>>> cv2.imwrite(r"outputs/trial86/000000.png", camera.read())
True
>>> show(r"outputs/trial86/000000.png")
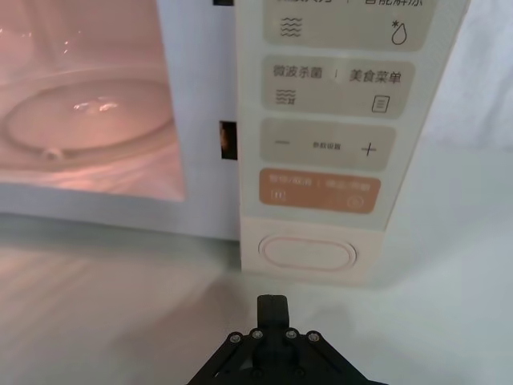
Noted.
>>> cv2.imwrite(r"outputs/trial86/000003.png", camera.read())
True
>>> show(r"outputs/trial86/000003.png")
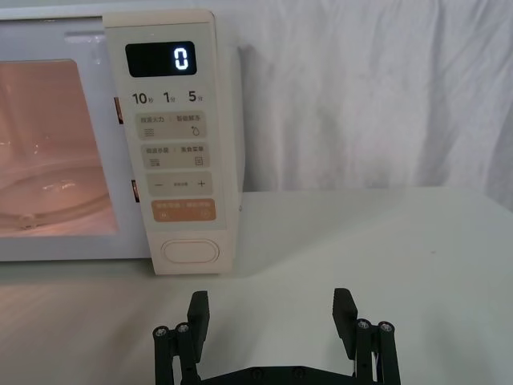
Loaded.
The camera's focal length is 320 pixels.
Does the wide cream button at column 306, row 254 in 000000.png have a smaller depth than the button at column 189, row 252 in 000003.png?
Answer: yes
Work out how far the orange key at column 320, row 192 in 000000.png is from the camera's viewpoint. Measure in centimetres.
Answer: 15.7 centimeters
